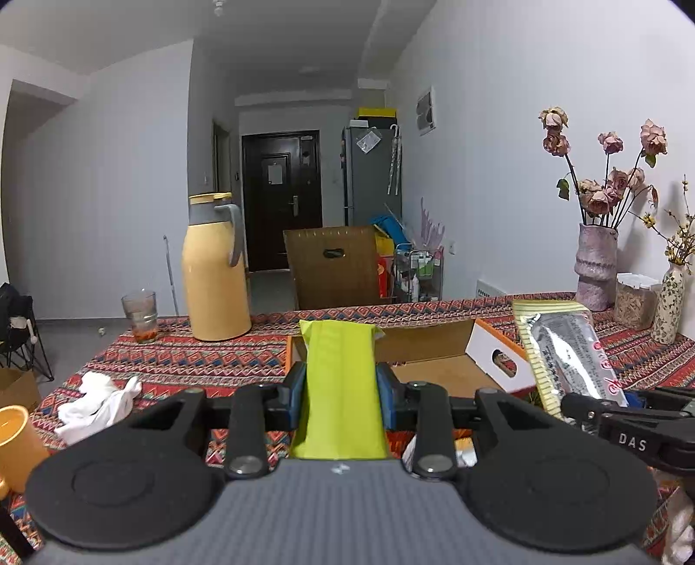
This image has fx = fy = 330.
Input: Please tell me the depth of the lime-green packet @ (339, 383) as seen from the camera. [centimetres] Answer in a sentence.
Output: Its depth is about 12 centimeters.
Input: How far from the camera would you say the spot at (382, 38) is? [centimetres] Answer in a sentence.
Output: I'd estimate 239 centimeters.
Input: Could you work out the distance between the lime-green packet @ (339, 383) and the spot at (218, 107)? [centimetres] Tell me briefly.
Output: Looks like 416 centimeters.
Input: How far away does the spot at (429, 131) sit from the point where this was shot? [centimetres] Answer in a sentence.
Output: The spot at (429, 131) sits about 228 centimeters away.
